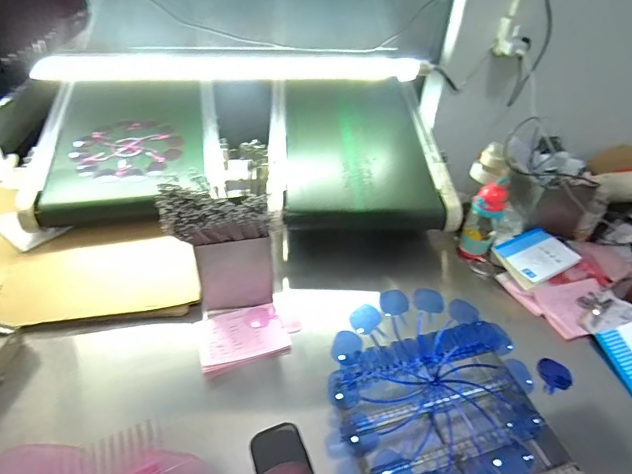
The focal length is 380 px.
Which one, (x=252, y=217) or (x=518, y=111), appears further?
(x=518, y=111)

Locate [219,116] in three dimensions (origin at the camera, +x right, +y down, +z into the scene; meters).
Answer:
(-0.335, -0.421, 1.335)

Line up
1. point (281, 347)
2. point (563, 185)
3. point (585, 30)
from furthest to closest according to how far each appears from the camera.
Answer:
point (585, 30) → point (563, 185) → point (281, 347)

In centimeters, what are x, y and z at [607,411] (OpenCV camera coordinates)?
(105.4, 63.1, 138.6)

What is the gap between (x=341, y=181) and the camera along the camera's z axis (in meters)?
1.016

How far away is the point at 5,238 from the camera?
0.953 metres

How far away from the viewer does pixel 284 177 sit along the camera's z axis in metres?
1.011

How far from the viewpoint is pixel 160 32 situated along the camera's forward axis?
156.6 cm

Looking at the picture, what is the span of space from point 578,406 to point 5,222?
6.376 feet

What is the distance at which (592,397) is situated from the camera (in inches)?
55.34

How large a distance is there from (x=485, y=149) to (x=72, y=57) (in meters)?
1.445

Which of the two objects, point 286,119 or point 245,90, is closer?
point 286,119

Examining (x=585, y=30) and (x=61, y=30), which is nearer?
(x=585, y=30)

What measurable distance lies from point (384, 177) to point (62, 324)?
2.685 feet

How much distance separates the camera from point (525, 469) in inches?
23.59

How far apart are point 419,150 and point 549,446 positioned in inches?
29.73

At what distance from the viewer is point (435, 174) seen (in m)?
1.026

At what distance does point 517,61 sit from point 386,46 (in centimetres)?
38.6

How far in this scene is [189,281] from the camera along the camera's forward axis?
0.889 metres

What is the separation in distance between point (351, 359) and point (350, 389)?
0.047 meters

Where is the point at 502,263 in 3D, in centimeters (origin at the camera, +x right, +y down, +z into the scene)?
(45.2, 6.3, 92.9)

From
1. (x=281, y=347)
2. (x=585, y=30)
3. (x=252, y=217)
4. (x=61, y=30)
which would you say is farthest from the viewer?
(x=61, y=30)

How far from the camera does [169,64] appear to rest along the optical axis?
1433mm
